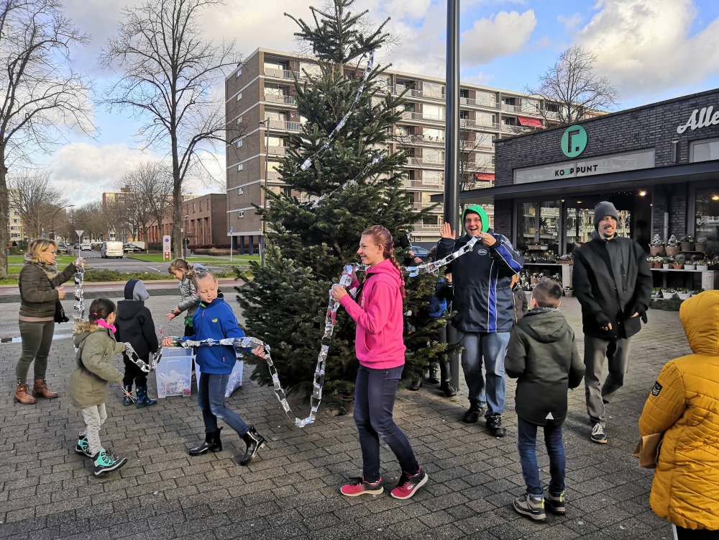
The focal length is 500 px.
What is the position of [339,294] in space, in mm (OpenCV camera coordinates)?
(-140, 169, 3443)

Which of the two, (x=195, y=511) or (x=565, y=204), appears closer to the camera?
(x=195, y=511)

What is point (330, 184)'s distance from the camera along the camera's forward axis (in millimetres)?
5625

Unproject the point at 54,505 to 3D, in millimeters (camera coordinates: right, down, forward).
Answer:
(-2167, 1667, 3584)

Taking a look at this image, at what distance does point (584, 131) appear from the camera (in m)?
17.5

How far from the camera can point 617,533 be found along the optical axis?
10.5ft

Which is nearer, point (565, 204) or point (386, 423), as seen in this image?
point (386, 423)

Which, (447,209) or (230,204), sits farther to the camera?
(230,204)

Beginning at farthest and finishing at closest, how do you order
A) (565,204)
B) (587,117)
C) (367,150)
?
1. (587,117)
2. (565,204)
3. (367,150)

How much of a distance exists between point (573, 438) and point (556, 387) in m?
1.73

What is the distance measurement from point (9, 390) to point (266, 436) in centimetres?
389

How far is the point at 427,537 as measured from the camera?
10.3 feet

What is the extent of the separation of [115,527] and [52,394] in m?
3.51

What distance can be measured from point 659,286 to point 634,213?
3553 mm

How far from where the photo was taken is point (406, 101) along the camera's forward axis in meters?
6.43

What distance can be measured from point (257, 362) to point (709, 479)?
13.0 feet

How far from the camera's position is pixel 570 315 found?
12.5 metres

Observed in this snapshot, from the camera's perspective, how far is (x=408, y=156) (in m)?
5.80

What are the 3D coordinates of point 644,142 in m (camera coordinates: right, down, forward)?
(8.81, -3.94, 15.59)

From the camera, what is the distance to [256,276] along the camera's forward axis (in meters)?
5.40

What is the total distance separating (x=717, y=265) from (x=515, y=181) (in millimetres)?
8715

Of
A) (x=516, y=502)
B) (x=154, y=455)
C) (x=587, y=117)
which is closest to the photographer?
(x=516, y=502)

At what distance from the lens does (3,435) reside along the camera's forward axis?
4879 millimetres
